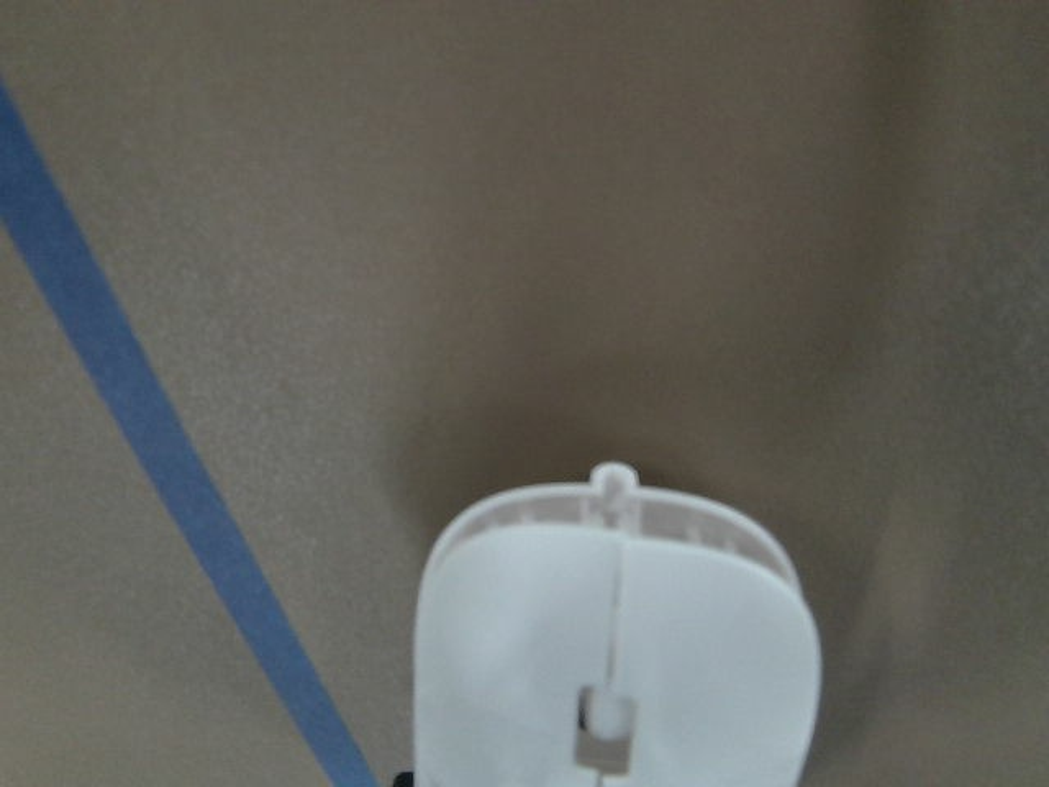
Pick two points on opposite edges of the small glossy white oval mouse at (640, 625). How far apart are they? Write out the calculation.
True span ≈ 6.4 cm
Edges: (417, 625), (813, 625)
Span in the image = 813 - 417 = 396 px
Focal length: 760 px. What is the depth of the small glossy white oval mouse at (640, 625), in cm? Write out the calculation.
Distance from the camera = focal length · true span / span in the image = 760 · 6.4 / 396 = 12.3 cm
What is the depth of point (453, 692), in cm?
13.1
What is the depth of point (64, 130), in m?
0.10
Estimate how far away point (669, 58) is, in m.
0.09
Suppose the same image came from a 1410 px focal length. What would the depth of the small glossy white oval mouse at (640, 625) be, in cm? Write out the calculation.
Distance from the camera = focal length · true span / span in the image = 1410 · 6.4 / 396 = 22.8 cm
